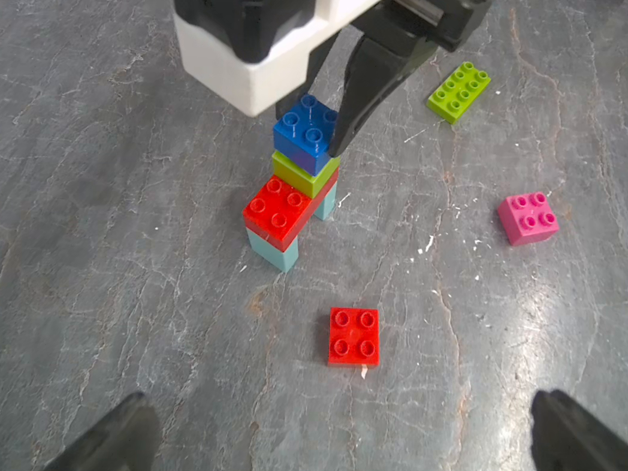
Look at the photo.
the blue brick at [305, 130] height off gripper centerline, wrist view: 0.8cm up
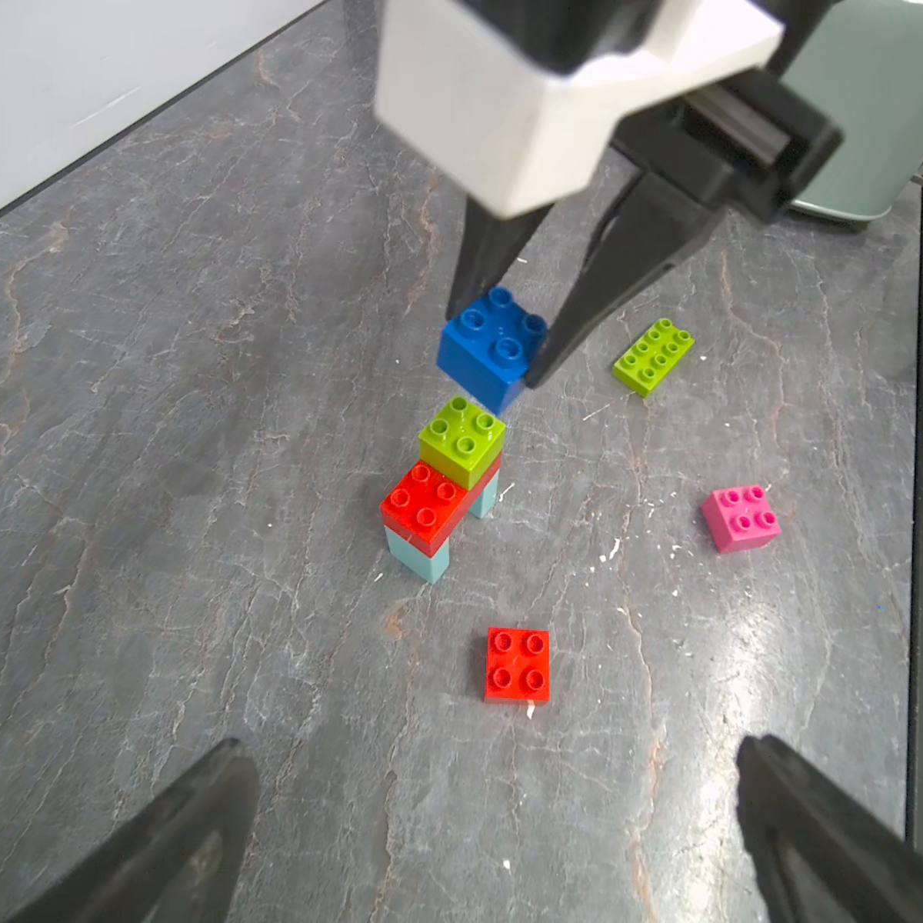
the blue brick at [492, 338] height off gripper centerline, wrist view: 4.2cm up
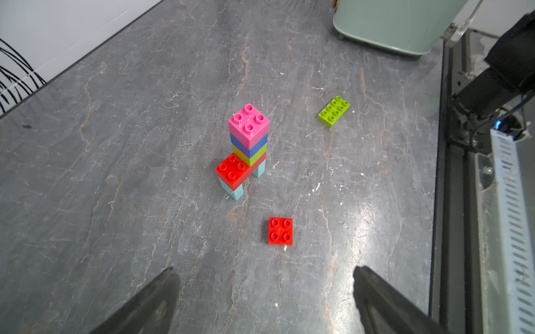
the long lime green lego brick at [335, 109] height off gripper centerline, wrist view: 2.1cm up
